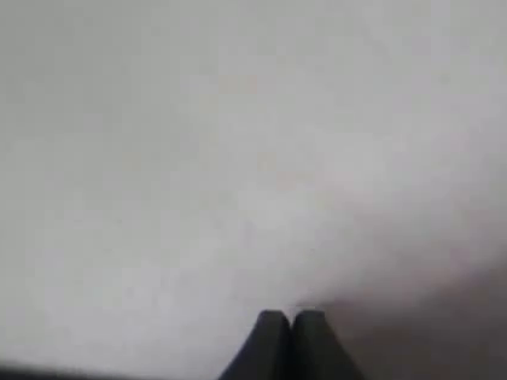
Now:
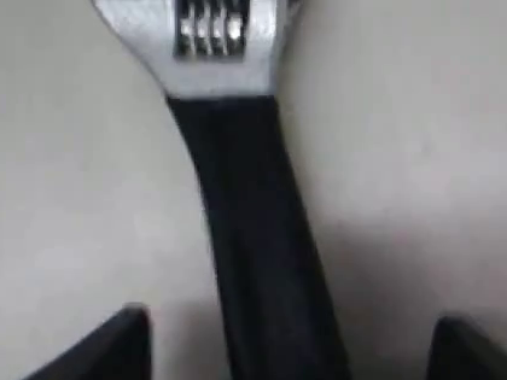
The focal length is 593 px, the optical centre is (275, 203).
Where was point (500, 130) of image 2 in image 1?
[301, 194]
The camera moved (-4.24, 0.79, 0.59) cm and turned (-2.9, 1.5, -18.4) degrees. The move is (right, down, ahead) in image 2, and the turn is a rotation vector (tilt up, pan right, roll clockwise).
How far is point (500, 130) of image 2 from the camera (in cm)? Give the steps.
Match in image 1: (301, 194)
Lens distortion: small
Corrected for the turn = (301, 194) rotated by (2.9, -1.5, 18.4) degrees = (292, 171)
Shift in x = 292 − 500 = -208 px
Pixels from centre = 292 − 275 = 17 px
Depth = (focal length × move right − pixels from centre × move ahead) ÷ shift = (593 × (-4.24) − 17 × 0.59) ÷ (-208) = (-2514.32 − 10.03) ÷ (-208) = -2524.35 ÷ (-208) = 12.1 cm
